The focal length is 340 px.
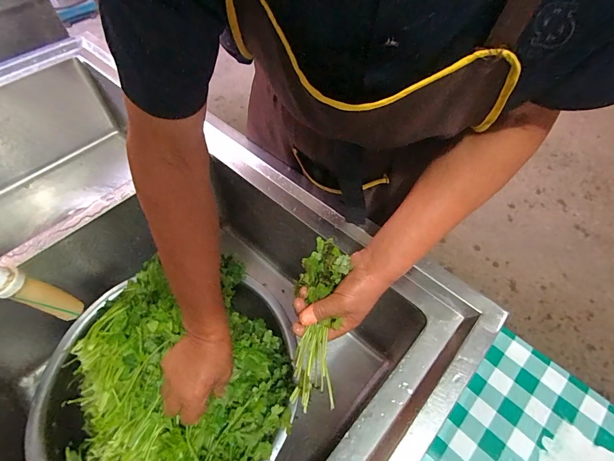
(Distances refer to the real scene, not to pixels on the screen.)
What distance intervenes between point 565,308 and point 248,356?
123.3cm

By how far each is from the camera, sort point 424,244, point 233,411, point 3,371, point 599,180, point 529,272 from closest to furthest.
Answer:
point 424,244 → point 233,411 → point 3,371 → point 529,272 → point 599,180

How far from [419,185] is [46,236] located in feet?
1.882

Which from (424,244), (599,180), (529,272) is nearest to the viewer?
(424,244)

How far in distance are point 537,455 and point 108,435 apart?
0.578 metres

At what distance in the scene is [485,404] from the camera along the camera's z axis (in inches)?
16.99

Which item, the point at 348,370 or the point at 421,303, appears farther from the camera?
the point at 348,370

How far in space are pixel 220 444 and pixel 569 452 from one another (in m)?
0.449

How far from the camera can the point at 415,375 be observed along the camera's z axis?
42.4 centimetres

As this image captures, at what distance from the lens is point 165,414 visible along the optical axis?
1.547ft

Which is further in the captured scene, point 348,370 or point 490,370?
point 348,370

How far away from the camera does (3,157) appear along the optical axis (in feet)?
2.839

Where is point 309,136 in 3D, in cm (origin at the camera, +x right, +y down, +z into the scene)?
(0.4, -12.5, 44.4)

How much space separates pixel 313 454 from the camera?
0.572 metres

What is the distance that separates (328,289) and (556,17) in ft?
1.136

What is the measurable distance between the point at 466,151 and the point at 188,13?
1.043 feet

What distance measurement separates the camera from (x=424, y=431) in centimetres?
37.7

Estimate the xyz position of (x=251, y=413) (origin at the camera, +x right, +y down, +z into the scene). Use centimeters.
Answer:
(-8.6, 28.5, 52.1)

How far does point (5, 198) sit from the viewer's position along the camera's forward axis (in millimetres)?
879

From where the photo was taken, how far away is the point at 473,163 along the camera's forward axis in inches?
15.23

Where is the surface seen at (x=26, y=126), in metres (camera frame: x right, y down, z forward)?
(-0.726, -0.269, 0.870)

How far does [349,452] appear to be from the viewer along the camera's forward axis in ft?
1.232

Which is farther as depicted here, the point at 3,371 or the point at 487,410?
the point at 3,371
